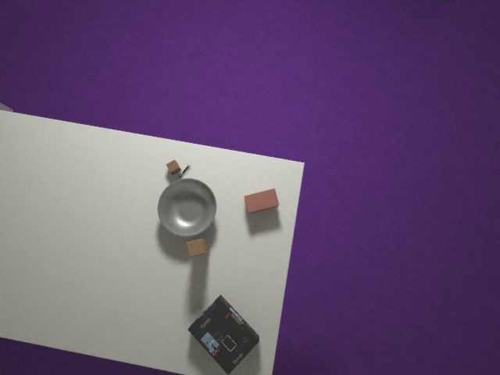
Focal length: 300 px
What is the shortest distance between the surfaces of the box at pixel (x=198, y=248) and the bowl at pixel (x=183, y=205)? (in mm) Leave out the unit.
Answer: 14
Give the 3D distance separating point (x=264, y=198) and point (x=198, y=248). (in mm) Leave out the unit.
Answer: 204
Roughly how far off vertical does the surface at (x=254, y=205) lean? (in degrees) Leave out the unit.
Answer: 90
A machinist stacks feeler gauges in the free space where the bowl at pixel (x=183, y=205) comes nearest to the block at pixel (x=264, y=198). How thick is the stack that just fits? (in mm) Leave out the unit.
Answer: 71
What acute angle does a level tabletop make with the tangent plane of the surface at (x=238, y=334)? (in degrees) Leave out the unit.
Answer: 0
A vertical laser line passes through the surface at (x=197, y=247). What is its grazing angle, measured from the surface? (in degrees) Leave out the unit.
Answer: 89
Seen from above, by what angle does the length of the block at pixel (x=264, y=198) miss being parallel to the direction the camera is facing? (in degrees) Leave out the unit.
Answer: 77
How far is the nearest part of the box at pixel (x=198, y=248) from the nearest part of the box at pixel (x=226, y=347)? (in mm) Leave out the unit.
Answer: 109
